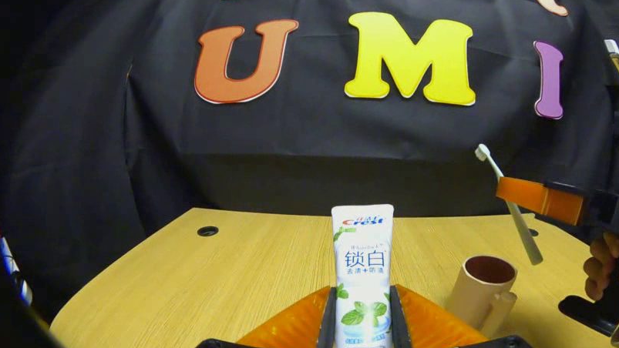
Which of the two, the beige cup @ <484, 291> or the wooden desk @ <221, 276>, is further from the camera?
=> wooden desk
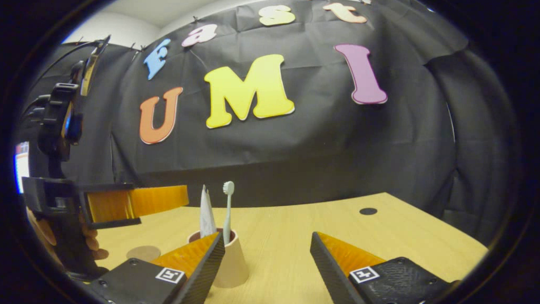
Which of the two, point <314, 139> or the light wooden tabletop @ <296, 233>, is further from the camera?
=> point <314, 139>
